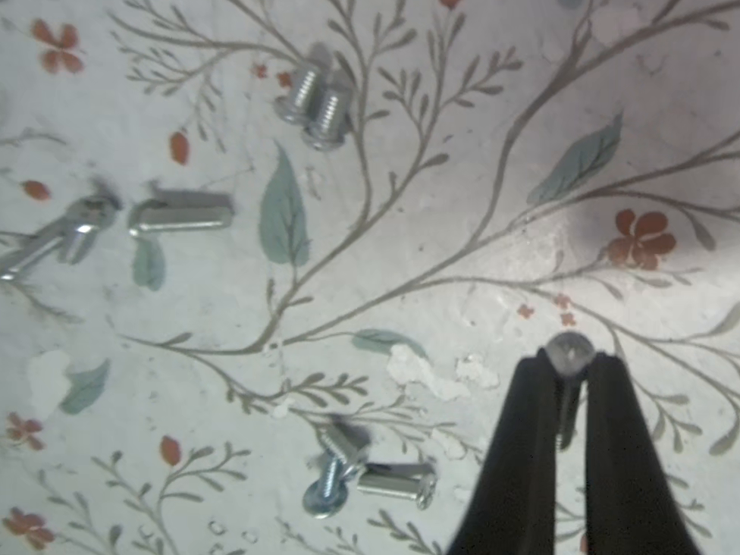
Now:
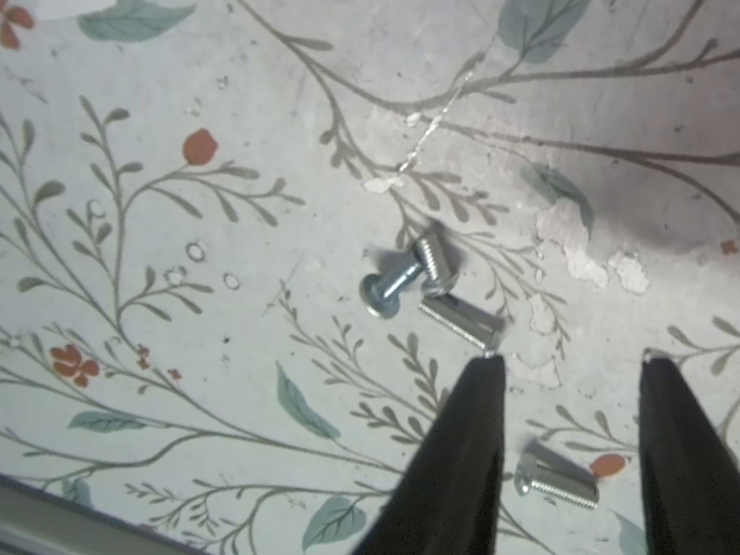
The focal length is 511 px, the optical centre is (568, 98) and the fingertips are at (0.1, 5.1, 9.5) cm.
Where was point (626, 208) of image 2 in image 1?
[437, 327]
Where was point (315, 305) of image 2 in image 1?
[308, 524]
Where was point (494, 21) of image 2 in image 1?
[261, 253]
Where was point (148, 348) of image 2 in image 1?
out of view
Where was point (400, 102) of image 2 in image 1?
[252, 344]
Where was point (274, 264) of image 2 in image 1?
[264, 508]
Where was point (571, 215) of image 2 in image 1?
[407, 355]
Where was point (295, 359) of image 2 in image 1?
out of view
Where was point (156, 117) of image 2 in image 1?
[136, 445]
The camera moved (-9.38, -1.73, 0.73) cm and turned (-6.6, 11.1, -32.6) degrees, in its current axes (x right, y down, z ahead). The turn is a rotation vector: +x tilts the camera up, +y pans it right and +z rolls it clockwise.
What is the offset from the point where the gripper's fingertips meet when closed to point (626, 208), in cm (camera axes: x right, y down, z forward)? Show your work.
Match in image 1: (437, 327)
Lens distortion: small
Corrected for the turn = (437, 327) rotated by (6.6, -11.1, 32.6) degrees = (240, 141)
Disparity in x = 240 - 626 = -386 px
Pixels from centre = 240 - 568 = -328 px
Depth = (focal length · move right - pixels from centre · move ahead) / disparity = (511 · (-9.38) - (-328) · 0.73) / (-386) = (-4793.18 - (-239.44)) / (-386) = -4553.74 / (-386) = 11.8 cm
Right of the camera = (x - centre x) · depth / focal length = (626 - 568) · 11.8 / 511 = 1.3 cm
Down from the camera = (y - centre y) · depth / focal length = (208 - 98) · 11.8 / 511 = 2.5 cm
Offset = (right, down, depth) - fingertips = (1.3, 2.5, 11.8) - (0.1, 5.1, 9.5) = (1.2, -2.6, 2.3) cm
Would the fingertips close on that exact spot? no
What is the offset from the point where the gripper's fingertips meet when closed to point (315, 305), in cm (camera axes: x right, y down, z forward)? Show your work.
Match in image 1: (308, 524)
Lens distortion: small
Corrected for the turn = (308, 524) rotated by (6.6, -11.1, 32.6) degrees = (-6, 249)
Disparity in x = -6 - 315 = -321 px
Pixels from centre = -6 - 568 = -574 px
Depth = (focal length · move right - pixels from centre · move ahead) / disparity = (511 · (-9.38) - (-574) · 0.73) / (-321) = (-4793.18 - (-419.02)) / (-321) = -4374.16 / (-321) = 13.6 cm
Right of the camera ≈ -6.7 cm
Down from the camera ≈ 5.2 cm
Offset = (right, down, depth) - fingertips = (-6.7, 5.2, 13.6) - (0.1, 5.1, 9.5) = (-6.8, 0.1, 4.1) cm
Would the fingertips close on that exact spot? no
